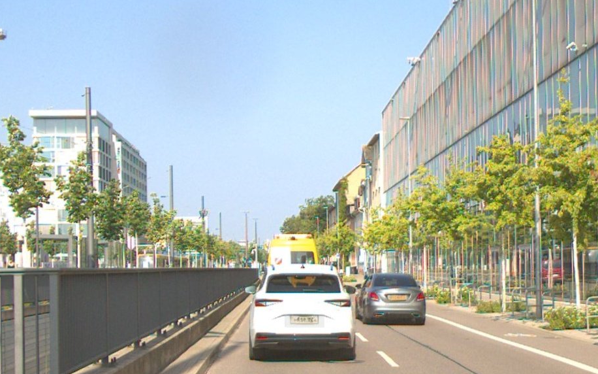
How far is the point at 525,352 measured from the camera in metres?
21.5

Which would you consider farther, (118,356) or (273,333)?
(273,333)

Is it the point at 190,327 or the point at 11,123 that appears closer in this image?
the point at 190,327

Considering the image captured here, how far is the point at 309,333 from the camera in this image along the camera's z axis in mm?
16978

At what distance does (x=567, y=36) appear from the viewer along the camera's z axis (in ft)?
138

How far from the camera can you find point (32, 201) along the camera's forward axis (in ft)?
122

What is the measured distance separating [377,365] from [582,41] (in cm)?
2487

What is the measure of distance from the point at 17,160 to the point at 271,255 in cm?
926

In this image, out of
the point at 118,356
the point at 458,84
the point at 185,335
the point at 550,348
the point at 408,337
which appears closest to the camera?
the point at 118,356

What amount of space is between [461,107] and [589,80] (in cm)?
2690

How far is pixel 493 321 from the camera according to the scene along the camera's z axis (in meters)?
34.4

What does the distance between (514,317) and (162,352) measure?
22.5 m

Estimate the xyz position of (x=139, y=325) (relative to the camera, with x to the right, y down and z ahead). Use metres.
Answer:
(-2.08, 1.73, 13.85)

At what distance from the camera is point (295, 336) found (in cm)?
1689

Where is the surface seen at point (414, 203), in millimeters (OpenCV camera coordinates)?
(6390, 873, 58317)

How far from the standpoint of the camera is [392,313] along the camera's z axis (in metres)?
28.7

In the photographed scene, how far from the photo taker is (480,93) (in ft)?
195

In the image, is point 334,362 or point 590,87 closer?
point 334,362

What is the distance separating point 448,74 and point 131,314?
58.9m

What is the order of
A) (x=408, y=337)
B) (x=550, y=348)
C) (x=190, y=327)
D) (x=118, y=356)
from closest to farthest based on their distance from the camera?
(x=118, y=356) < (x=190, y=327) < (x=550, y=348) < (x=408, y=337)

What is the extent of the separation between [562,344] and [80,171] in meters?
29.0

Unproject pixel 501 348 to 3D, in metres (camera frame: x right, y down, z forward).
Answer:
(4.42, 3.33, 22.62)

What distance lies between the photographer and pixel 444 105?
236 feet
